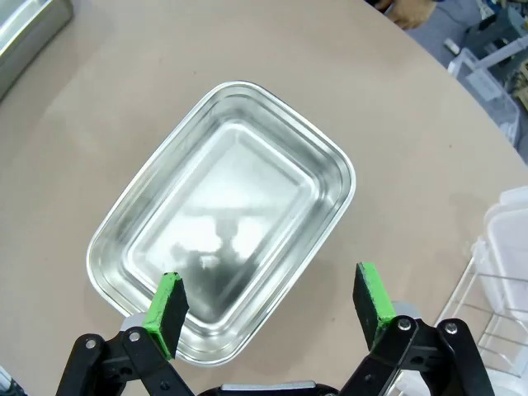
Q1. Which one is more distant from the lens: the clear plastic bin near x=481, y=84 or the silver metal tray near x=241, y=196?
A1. the clear plastic bin

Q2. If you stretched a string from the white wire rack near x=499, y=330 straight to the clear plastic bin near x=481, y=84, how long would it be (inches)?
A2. about 64.8in

